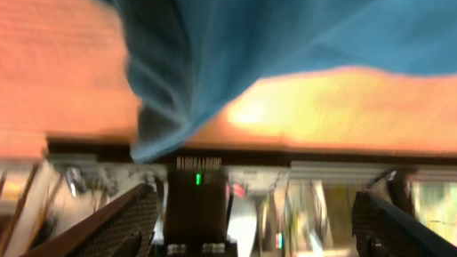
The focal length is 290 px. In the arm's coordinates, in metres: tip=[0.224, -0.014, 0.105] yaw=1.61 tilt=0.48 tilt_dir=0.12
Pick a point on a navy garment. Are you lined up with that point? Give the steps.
Navy garment: pixel (244, 8)
Spot straight below the gripper: (248, 4)
Offset right in the image: about -0.002 m
Offset up in the image: about -0.002 m
Image right, in the arm's axes = (cos(yaw), sin(yaw)) = (cos(1.61), sin(1.61)) = (-0.039, 0.999)
Image up, in the arm's axes = (-sin(yaw), cos(yaw)) = (-0.999, -0.039)
Move = offset right * image right + offset up * image up = -0.002 * (-0.039, 0.999) + (-0.002) * (-0.999, -0.039) = (0.002, -0.002) m
New position = tip + move = (0.224, -0.014) + (0.002, -0.002) = (0.226, -0.016) m
Length of the move = sqrt(0.002^2 + (-0.002)^2) = 0.003 m
Lined up (within 0.02 m)? 0.003 < 0.02, so yes
